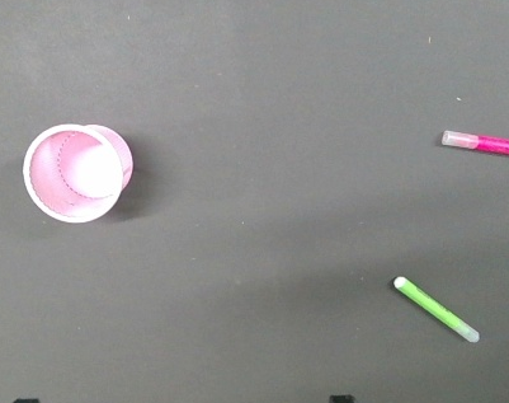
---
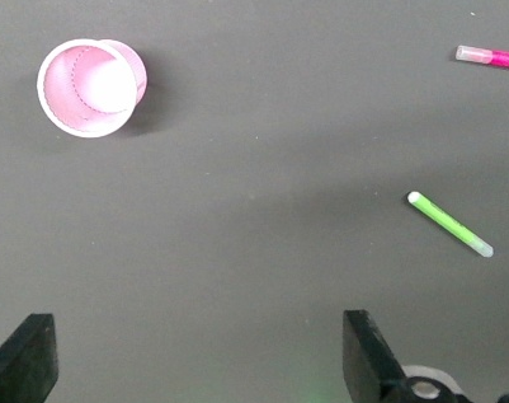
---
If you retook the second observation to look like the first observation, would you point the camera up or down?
Up

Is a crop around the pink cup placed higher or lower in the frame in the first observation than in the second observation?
Lower

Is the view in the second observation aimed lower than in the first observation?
Yes

